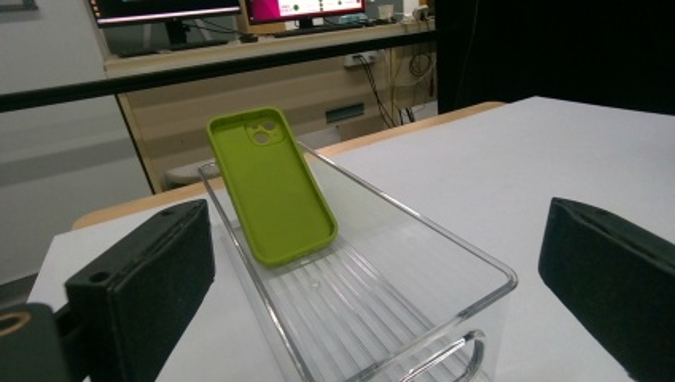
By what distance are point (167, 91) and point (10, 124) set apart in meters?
0.478

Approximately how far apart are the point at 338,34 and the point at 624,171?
1.341 m

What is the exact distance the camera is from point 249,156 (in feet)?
1.059

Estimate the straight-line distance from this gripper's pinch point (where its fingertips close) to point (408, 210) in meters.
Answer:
0.099

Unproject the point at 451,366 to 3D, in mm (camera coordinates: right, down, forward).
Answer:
(49, 77, 150)

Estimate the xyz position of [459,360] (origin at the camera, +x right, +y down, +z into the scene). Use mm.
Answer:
(52, 74, 148)

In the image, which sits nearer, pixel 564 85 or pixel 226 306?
pixel 226 306

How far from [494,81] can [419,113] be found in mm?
437

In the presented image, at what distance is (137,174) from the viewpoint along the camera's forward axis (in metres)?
1.314

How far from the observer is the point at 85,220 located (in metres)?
0.444

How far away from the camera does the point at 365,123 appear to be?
1771mm

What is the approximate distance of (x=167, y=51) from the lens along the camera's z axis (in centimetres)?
136.6

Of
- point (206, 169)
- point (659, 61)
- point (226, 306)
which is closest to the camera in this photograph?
point (226, 306)

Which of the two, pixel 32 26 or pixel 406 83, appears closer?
pixel 32 26

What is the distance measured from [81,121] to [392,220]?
1345 millimetres

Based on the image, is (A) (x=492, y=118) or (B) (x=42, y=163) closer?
(A) (x=492, y=118)

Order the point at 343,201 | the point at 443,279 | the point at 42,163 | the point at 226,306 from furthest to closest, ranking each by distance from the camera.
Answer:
the point at 42,163, the point at 343,201, the point at 226,306, the point at 443,279

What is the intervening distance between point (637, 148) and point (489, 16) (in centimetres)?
117.7

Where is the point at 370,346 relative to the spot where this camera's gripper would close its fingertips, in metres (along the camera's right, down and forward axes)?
(0.009, 0.087, 0.095)

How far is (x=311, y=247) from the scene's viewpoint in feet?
0.946

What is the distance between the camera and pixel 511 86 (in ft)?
4.749

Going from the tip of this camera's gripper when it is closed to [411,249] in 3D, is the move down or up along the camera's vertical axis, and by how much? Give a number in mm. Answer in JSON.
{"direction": "down", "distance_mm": 29}

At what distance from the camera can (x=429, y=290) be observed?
0.704ft

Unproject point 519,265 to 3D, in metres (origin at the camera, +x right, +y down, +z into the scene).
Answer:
(0.138, 0.057, 0.262)

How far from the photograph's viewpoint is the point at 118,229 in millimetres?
371

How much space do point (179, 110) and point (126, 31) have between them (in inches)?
32.35

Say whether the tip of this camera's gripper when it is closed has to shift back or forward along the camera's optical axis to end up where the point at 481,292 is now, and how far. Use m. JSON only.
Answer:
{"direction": "forward", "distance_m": 0.058}
